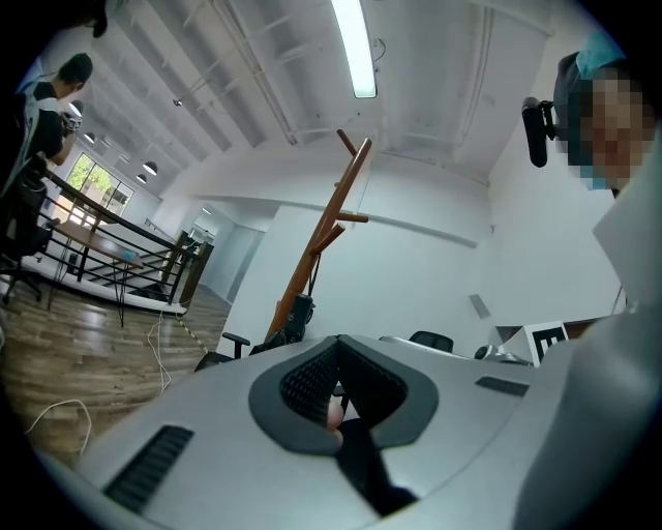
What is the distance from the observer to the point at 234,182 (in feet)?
7.975

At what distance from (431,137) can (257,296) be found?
267.8 cm

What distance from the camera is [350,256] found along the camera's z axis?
4.938ft

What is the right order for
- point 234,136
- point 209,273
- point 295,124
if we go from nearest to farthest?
point 295,124, point 234,136, point 209,273

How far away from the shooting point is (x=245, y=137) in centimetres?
242.2

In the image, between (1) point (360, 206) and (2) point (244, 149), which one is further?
(2) point (244, 149)

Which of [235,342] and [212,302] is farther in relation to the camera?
[212,302]

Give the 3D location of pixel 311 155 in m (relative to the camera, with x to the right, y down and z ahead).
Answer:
(-0.315, -1.650, 2.123)

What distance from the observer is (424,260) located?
133.7 cm

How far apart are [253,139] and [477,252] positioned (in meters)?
4.185

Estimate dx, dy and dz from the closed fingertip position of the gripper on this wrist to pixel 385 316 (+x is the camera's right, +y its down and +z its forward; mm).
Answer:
(449, 411, 1159)

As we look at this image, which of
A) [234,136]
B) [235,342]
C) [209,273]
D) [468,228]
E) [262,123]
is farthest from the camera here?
[209,273]

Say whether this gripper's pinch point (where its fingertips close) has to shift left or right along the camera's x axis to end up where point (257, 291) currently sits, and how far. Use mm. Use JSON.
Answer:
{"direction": "left", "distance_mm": 832}

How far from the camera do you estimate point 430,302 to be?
1212mm

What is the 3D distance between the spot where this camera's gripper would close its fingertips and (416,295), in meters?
1.384

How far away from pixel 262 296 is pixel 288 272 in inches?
15.19

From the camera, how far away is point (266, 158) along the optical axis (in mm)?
2415

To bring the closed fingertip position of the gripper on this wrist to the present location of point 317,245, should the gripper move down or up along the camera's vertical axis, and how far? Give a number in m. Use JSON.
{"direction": "up", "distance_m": 0.088}

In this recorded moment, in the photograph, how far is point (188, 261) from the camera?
2.093m

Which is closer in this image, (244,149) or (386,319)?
(386,319)

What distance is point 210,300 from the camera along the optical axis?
3.281 meters

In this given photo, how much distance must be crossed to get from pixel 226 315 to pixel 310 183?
321.7cm

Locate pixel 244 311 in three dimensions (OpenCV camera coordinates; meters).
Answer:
(-0.968, 0.536, 1.550)

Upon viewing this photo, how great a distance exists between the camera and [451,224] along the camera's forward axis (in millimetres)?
1327

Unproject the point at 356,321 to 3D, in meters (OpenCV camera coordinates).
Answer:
(0.210, 0.515, 1.306)

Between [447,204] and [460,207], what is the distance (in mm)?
158

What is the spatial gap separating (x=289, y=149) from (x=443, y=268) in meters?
2.921
